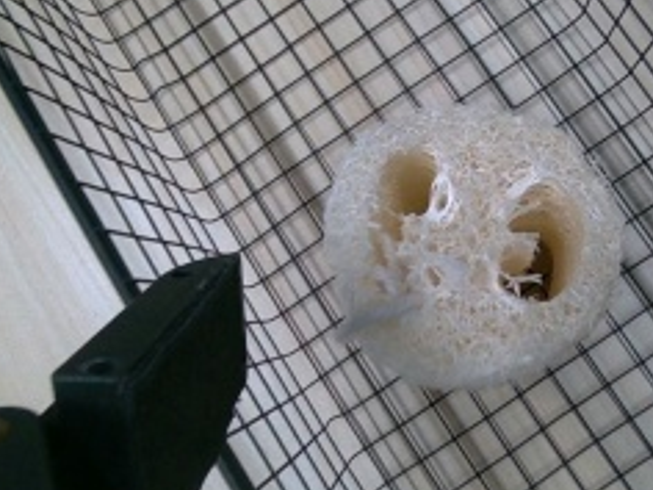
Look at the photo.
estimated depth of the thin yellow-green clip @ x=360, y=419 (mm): Thin yellow-green clip not visible.
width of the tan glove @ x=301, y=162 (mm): Tan glove not found.
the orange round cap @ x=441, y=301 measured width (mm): Not in this picture.
